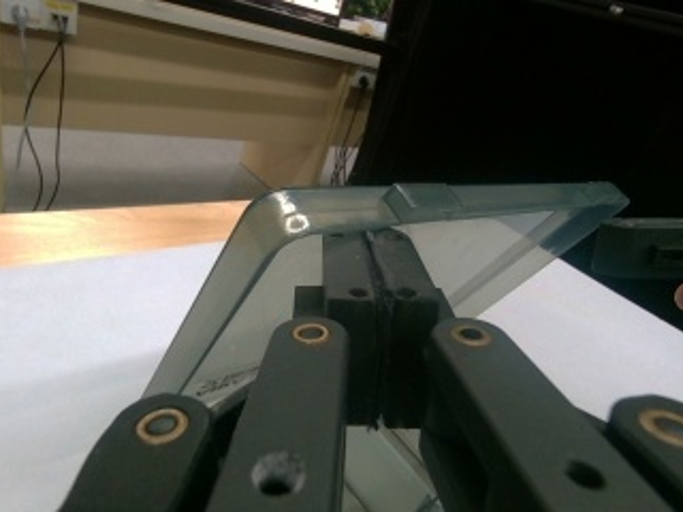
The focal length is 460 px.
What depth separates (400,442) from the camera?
214mm

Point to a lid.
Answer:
(363, 229)

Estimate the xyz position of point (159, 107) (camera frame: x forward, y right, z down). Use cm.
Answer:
(146.3, -59.1, -48.1)

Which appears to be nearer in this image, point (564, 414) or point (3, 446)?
point (564, 414)

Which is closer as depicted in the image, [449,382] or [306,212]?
[449,382]

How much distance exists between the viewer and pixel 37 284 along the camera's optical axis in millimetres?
274

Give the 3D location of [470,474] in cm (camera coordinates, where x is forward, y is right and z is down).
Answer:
(6.9, 1.9, 3.2)

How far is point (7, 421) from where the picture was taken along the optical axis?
7.81 inches

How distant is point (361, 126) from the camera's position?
6.541 ft

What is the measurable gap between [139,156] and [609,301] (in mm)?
2014

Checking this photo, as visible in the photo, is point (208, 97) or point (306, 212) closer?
point (306, 212)

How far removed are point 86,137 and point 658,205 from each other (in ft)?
7.07

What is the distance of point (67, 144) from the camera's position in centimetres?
193.9

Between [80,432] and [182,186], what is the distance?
1.87m

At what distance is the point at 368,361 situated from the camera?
8.0 cm

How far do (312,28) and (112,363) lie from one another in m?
1.44

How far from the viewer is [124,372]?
243 millimetres

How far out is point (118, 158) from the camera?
6.499 feet
